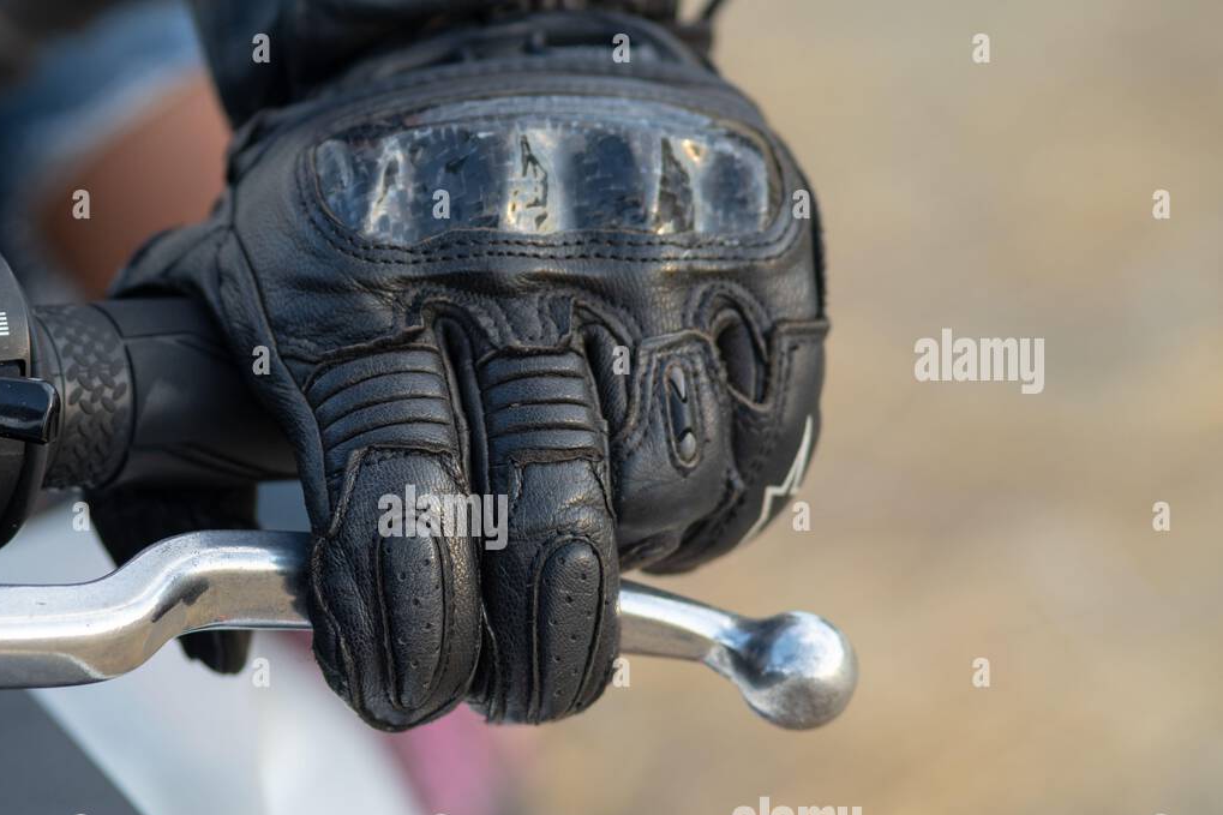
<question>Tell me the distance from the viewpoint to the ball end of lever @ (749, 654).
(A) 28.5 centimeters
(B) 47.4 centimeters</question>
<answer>(B) 47.4 centimeters</answer>
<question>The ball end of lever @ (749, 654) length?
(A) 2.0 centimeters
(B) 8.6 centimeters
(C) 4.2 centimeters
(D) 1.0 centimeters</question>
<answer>(C) 4.2 centimeters</answer>
